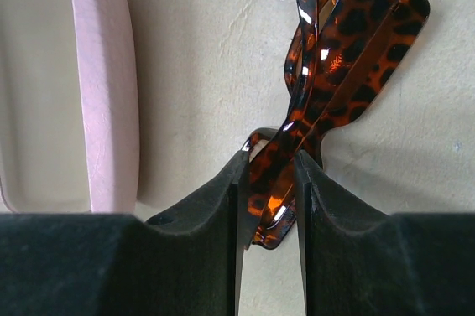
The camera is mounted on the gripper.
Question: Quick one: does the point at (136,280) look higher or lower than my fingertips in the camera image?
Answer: lower

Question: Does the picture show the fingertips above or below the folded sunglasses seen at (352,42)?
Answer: below

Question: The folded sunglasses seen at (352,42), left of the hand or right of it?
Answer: right

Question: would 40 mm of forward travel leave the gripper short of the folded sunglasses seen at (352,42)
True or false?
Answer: false

